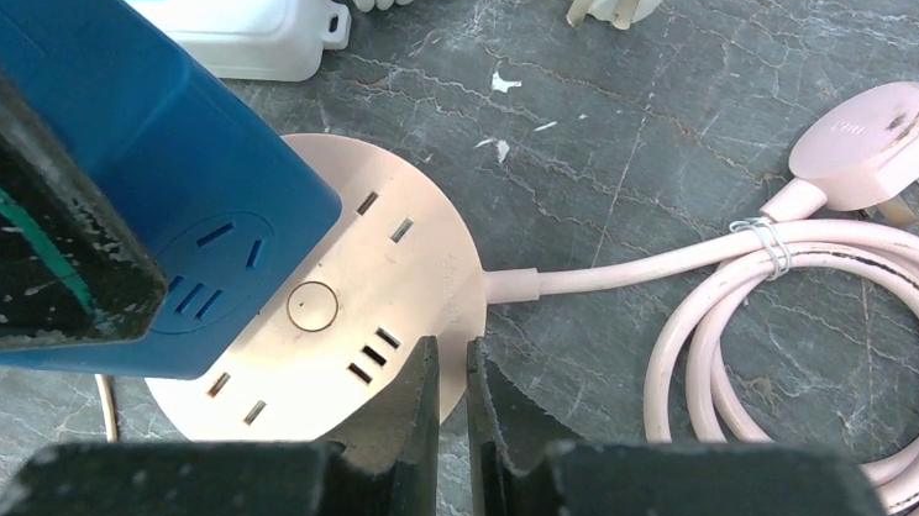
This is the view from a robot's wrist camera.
Hey, is the plug near 872,148 within 30 cm of your fingertips right now? Format: JSON
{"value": true}
